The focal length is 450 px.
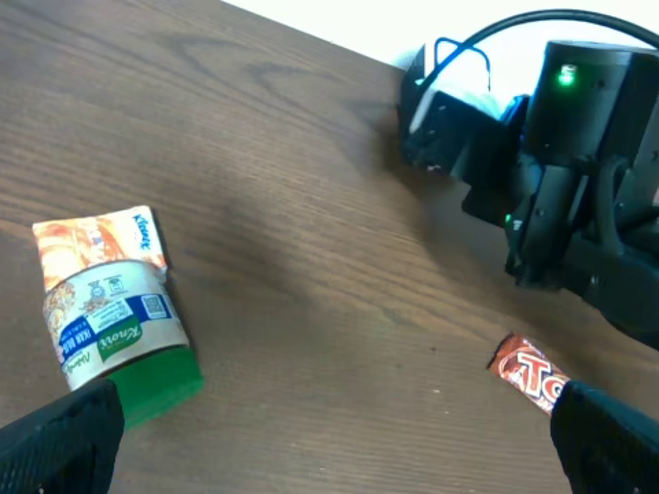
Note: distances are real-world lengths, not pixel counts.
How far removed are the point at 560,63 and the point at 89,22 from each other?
41.1 centimetres

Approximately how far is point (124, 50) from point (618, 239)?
432 mm

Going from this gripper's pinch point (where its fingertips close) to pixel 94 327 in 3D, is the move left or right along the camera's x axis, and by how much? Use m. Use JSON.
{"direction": "left", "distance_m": 0.125}

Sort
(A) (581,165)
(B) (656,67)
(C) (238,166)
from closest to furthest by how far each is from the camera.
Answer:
(B) (656,67), (A) (581,165), (C) (238,166)

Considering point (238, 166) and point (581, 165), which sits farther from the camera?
point (238, 166)

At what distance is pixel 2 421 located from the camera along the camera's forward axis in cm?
25.6

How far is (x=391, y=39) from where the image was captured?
53.6cm

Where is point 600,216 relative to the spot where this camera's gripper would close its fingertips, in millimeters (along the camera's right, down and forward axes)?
(143, -50, 138)

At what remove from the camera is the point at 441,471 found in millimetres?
336

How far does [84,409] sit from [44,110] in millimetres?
358

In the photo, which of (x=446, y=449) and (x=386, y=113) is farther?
(x=386, y=113)

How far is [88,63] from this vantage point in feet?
1.301

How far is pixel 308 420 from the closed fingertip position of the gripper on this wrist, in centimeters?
24.2

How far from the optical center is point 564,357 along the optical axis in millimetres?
435

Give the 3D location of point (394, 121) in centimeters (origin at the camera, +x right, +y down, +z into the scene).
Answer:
(7.5, -14.5, 51.3)

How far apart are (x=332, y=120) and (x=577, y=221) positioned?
0.290 m

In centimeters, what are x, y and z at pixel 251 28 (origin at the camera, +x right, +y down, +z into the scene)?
(-8.7, -24.6, 50.0)

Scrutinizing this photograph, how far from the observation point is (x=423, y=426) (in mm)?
349

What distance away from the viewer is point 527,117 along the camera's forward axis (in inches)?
10.26

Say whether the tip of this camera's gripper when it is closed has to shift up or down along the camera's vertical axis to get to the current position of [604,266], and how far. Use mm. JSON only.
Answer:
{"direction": "up", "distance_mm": 23}

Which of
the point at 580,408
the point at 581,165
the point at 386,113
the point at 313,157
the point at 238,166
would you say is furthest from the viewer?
the point at 386,113

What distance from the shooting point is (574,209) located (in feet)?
0.822

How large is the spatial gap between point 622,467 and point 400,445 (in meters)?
0.284

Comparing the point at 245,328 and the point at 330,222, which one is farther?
the point at 330,222

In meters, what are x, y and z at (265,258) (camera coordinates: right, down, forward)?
(-0.053, 0.010, 0.369)

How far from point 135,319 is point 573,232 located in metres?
0.251

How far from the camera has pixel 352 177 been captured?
44.6 cm
